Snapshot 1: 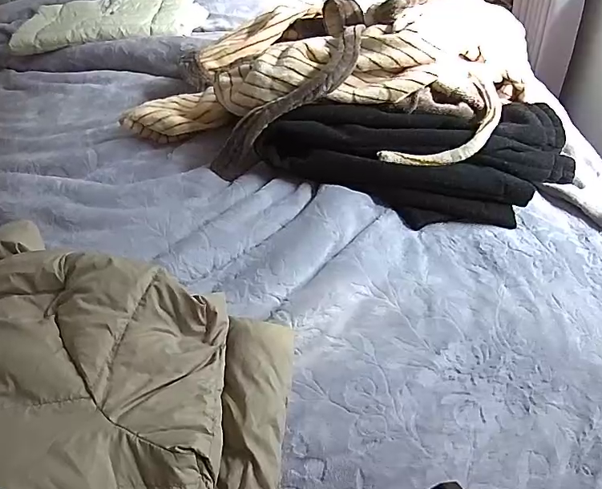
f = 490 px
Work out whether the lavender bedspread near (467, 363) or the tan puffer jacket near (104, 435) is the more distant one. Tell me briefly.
The lavender bedspread.
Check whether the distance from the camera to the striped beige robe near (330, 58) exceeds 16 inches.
Yep
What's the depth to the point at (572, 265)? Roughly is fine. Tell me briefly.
22 inches or so.
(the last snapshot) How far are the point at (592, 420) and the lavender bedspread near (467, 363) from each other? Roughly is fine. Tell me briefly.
6 inches
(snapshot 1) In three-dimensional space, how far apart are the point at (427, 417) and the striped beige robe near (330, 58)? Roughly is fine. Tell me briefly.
About 18 inches, straight-line.
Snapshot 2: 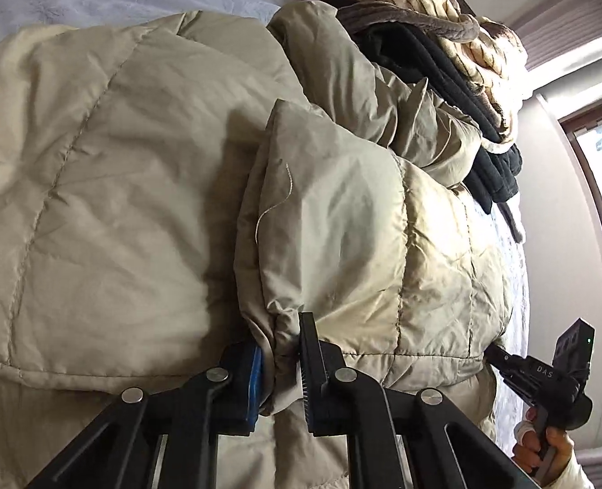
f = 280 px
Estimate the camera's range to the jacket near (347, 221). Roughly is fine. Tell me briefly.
Maybe 5 inches.
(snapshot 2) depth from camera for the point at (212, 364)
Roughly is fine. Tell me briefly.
Roughly 4 inches.
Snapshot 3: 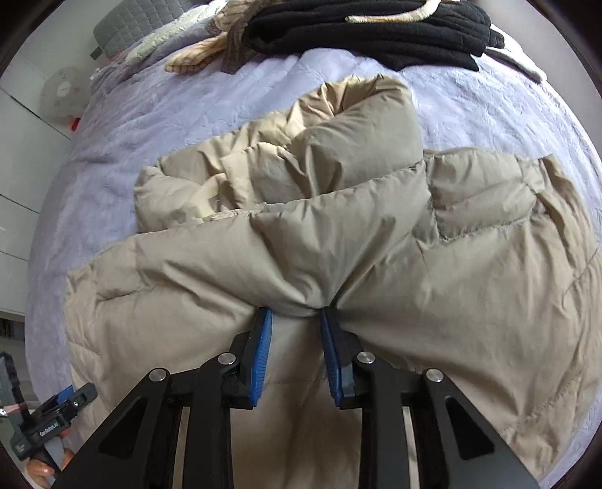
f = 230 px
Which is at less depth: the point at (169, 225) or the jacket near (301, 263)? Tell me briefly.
That's the jacket near (301, 263).
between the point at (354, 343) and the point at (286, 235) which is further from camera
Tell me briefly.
That's the point at (286, 235).
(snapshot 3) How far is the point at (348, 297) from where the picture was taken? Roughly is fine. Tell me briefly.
5 inches.
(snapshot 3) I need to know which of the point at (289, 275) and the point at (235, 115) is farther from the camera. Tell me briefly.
The point at (235, 115) is the farther one.
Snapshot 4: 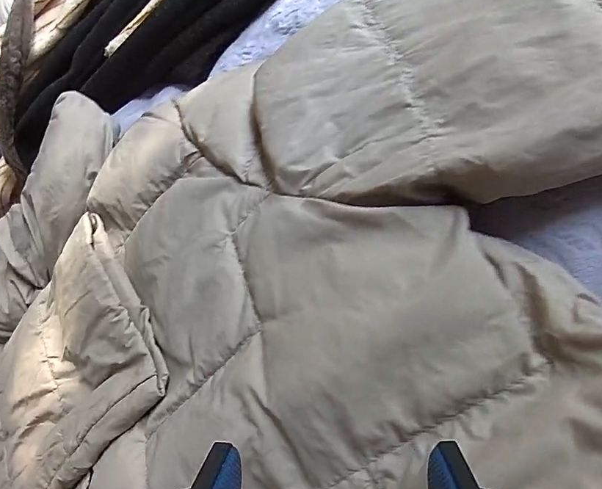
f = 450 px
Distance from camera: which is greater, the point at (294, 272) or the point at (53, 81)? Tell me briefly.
The more distant is the point at (53, 81).
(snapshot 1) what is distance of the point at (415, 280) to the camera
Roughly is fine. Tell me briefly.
The point at (415, 280) sits about 21 inches away.
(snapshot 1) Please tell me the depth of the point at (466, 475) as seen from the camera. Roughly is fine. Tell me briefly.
It's about 15 inches away.
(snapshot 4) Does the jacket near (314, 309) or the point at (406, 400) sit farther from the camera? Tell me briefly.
It's the jacket near (314, 309).
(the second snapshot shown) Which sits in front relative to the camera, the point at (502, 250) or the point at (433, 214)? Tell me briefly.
Closer: the point at (433, 214)
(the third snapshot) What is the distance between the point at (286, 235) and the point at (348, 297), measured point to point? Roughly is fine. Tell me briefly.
The distance is about 2 inches.
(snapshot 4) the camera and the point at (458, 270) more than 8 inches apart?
Nope
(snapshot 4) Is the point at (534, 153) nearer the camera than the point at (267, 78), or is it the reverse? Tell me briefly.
It's the point at (534, 153).
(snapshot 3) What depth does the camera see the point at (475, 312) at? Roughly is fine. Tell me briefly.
3 inches.
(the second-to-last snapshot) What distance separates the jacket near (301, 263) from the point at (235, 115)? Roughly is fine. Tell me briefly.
Looks like 9 inches.
